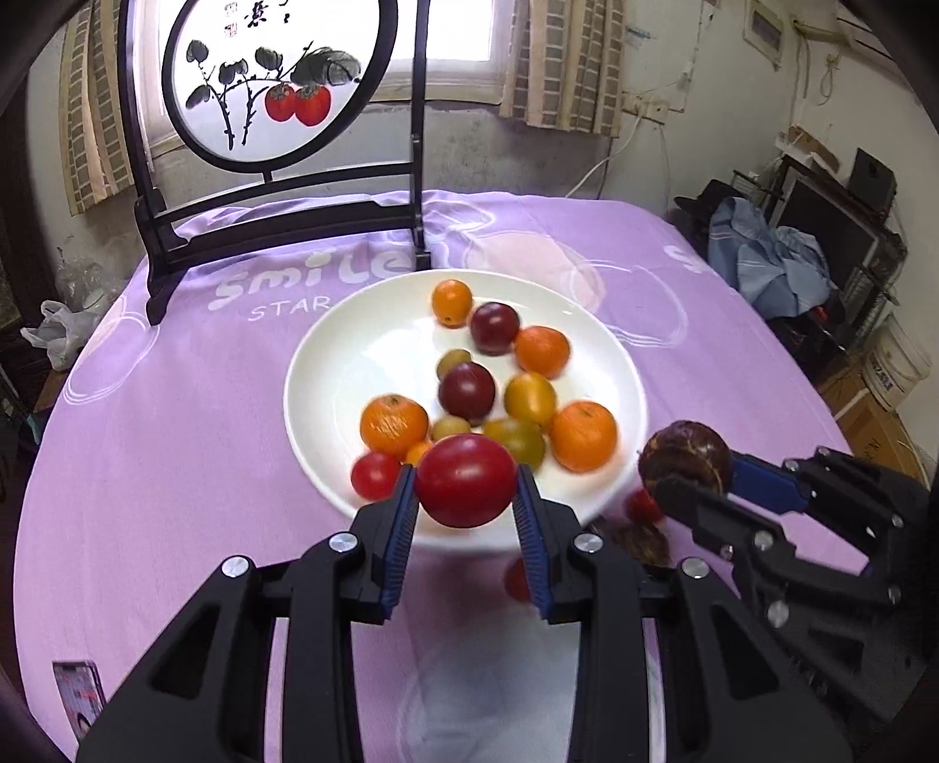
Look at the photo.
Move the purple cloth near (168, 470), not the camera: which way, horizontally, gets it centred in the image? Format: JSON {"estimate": "right"}
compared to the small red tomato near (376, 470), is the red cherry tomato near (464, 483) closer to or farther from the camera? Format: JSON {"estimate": "closer"}
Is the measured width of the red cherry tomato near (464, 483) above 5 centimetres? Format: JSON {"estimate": false}
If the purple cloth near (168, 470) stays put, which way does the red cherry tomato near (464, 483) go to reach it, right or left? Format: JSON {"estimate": "left"}
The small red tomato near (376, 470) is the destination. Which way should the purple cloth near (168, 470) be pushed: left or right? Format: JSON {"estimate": "right"}
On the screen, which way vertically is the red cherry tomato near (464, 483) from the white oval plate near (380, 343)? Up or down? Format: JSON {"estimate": "down"}
